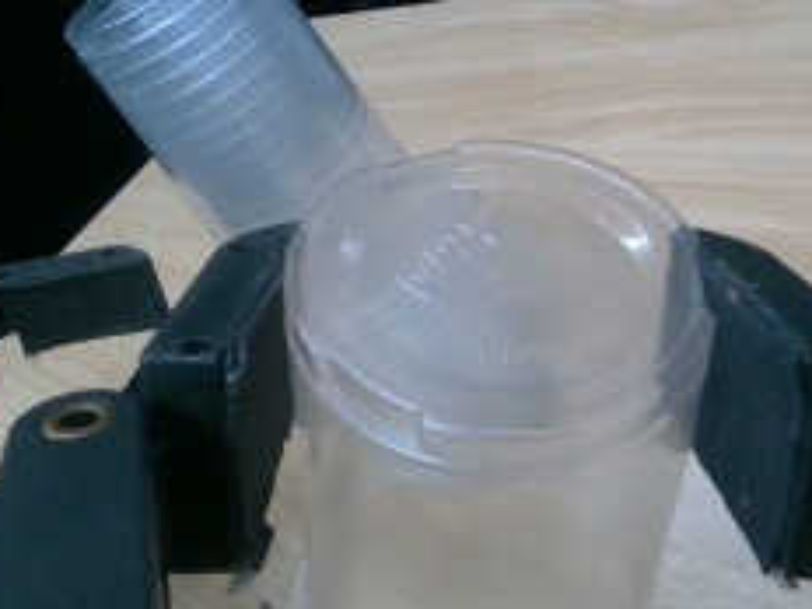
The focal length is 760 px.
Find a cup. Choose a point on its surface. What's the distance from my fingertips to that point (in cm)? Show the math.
Where the fingertips would meet: at (468, 295), depth: about 11.2 cm
Cup: at (498, 323), depth: about 8.4 cm
Forward = object depth - fingertip depth = 8.4 - 11.2 = -2.8 cm
Right of the fingertips: about 0.1 cm
Down from the fingertips: about 0.2 cm
Distance = sqrt(forward^2 + right^2 + down^2) = sqrt((-2.8)^2 + 0.1^2 + 0.2^2) = 2.8 cm
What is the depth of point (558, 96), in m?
0.404
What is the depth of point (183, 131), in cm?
18.1
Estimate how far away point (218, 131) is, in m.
0.180
